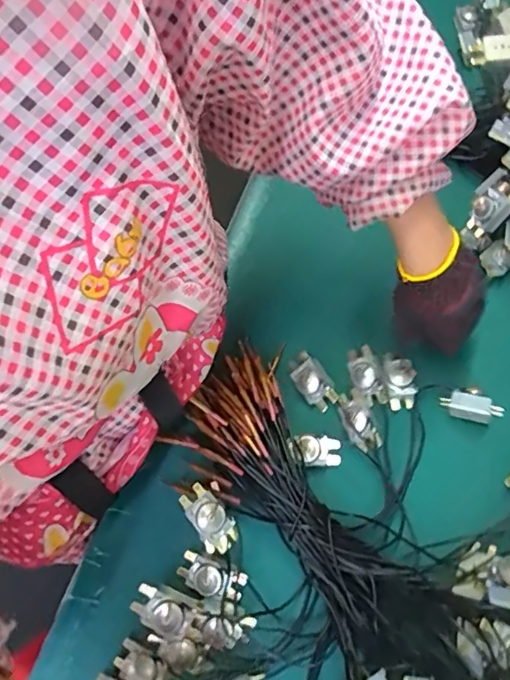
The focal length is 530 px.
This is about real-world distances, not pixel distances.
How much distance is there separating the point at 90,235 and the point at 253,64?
4.58 inches

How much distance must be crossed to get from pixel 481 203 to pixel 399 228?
180 millimetres

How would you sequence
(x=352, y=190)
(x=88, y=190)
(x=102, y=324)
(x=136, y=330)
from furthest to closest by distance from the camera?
(x=352, y=190)
(x=136, y=330)
(x=102, y=324)
(x=88, y=190)

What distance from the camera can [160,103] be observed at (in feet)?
0.66

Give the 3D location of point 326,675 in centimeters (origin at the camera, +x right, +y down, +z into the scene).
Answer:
(6.1, 27.3, 45.3)

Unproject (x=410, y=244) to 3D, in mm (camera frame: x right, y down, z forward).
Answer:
(123, -76, 402)

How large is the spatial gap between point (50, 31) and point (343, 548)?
0.43 m

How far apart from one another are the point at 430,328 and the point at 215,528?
294 millimetres

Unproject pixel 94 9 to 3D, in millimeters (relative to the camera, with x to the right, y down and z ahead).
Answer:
(-50, -105, 166)

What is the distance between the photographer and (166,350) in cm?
32.9

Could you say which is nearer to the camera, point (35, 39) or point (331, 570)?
point (35, 39)

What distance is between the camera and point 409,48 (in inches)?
12.40

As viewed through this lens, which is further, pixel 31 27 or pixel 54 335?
pixel 54 335

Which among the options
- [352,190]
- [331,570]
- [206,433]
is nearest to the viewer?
[352,190]

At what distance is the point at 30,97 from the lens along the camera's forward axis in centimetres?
17.7

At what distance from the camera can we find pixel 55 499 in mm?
407

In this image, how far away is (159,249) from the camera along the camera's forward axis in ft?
0.88

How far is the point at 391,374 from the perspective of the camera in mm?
519

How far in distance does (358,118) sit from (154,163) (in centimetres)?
17.3

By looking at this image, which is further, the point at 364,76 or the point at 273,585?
the point at 273,585

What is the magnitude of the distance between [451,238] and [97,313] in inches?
11.34

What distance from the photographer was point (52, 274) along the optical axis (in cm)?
22.3

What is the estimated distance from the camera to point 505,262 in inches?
21.15
